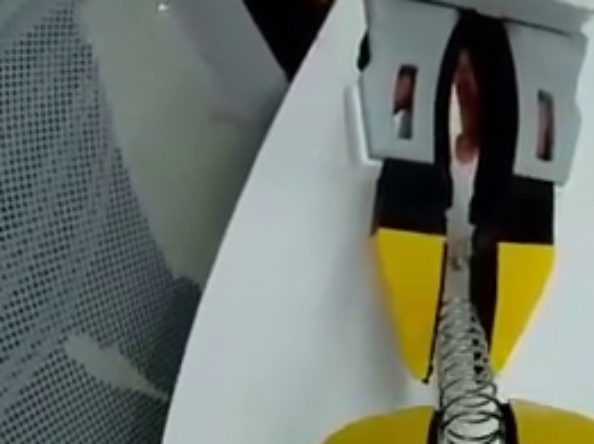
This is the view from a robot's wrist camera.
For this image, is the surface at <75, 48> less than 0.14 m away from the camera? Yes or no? No.
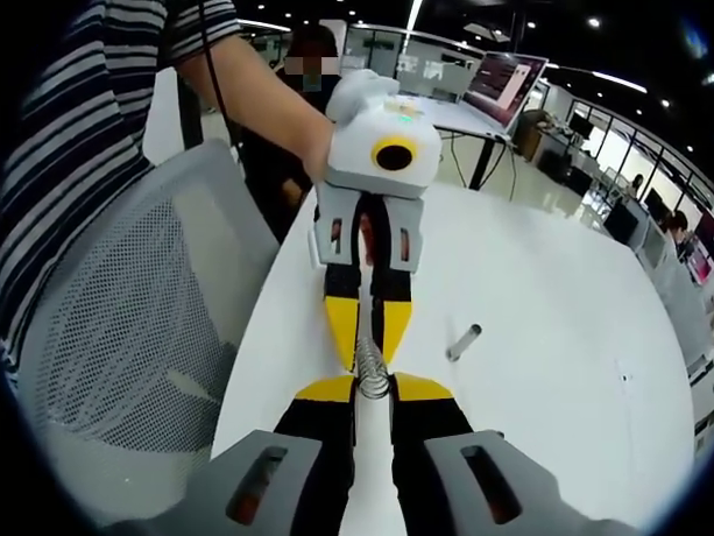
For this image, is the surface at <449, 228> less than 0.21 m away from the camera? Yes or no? No.
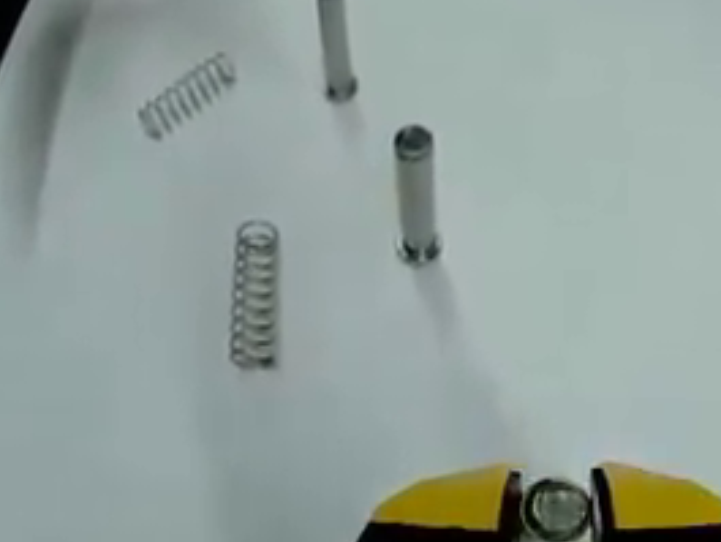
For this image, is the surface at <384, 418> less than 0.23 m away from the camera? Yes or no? Yes.
